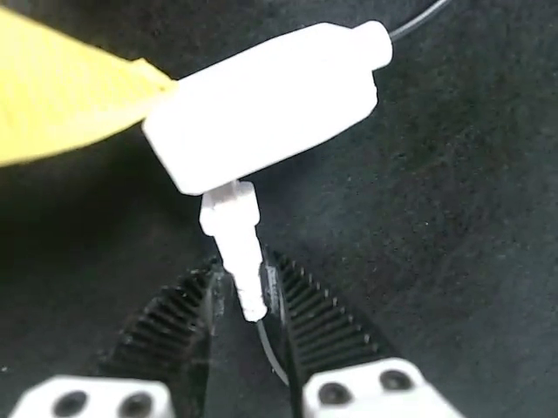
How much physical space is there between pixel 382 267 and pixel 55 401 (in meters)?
0.11

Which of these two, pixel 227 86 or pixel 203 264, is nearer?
pixel 227 86

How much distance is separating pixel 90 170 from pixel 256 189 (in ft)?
0.18

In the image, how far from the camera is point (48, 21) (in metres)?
0.12

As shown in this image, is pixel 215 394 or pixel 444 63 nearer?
pixel 444 63

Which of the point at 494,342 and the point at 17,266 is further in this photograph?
the point at 494,342

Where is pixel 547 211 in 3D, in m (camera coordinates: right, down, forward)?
(0.102, 0.003, 0.149)

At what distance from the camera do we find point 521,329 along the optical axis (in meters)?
0.16

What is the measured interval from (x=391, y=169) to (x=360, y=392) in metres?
0.08

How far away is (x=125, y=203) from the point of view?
0.13 metres

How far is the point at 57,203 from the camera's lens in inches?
5.09

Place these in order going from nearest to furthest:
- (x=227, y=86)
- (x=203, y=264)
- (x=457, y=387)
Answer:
(x=227, y=86), (x=203, y=264), (x=457, y=387)

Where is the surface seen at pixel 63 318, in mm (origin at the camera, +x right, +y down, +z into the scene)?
(-73, 40, 138)

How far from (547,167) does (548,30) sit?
4.7cm

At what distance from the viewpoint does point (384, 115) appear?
13.4 centimetres

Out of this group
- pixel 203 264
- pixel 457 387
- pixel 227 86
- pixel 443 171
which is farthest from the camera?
pixel 457 387

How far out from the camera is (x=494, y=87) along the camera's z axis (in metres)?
0.14

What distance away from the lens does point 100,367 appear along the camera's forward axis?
0.08 metres

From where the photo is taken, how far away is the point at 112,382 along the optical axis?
2.99 inches

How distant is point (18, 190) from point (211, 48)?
7.6cm

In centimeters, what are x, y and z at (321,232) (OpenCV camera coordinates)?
(1.7, 1.1, 14.1)

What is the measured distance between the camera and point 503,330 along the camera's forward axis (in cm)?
16.0

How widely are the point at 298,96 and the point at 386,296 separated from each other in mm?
93
